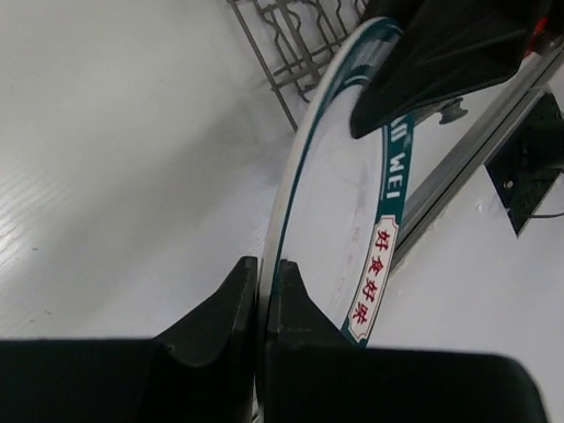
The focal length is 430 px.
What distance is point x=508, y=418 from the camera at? 30 mm.
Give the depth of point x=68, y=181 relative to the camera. 319 mm.
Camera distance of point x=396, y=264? 488 mm.
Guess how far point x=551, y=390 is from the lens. 645 mm.
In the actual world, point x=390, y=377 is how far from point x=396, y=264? 475 mm.
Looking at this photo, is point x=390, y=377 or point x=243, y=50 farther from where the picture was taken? Point x=243, y=50.
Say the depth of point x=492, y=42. 176 mm.
